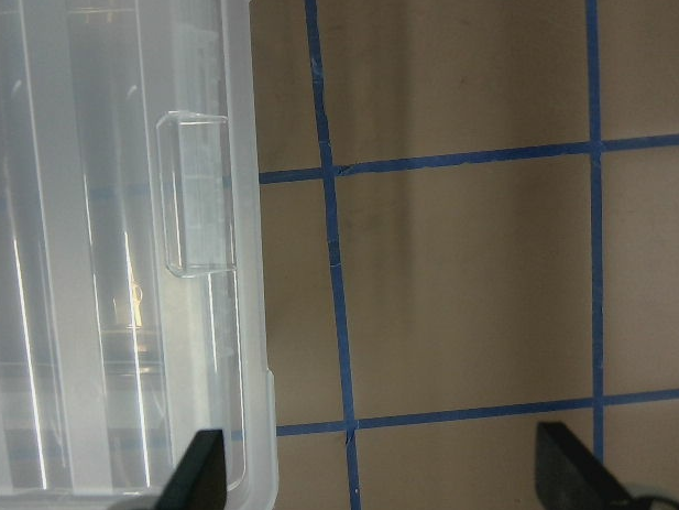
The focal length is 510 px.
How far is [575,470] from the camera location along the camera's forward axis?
120 mm

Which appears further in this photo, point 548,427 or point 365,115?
point 365,115

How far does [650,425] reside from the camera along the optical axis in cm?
48.9

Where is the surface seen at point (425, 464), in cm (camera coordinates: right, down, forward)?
(8.2, 20.1, 49.1)

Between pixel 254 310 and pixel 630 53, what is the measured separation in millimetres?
390

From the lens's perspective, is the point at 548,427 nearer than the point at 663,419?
Yes

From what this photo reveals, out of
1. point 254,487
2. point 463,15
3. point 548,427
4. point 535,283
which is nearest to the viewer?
point 548,427

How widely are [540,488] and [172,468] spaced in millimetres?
321

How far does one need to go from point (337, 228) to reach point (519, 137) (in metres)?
0.179

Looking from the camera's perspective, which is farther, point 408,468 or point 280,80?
point 408,468

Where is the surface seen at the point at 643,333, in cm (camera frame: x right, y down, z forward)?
(28.2, 7.3, 47.5)

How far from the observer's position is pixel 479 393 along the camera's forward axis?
0.482 m

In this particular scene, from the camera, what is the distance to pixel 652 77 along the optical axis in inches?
17.34

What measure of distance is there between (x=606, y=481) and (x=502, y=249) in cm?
36.4

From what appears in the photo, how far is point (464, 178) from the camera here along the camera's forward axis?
0.452 meters

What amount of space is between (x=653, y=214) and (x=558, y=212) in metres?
0.086

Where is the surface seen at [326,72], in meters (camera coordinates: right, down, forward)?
(-0.011, -0.156, 0.436)

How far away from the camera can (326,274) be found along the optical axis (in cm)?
46.3

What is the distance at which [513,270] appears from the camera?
0.465 metres

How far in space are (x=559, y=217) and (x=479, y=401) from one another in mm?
185

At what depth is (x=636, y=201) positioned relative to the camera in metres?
0.456

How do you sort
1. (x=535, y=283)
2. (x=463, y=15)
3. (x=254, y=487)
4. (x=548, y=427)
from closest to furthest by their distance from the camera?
(x=548, y=427)
(x=254, y=487)
(x=463, y=15)
(x=535, y=283)

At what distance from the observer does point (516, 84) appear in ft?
1.445
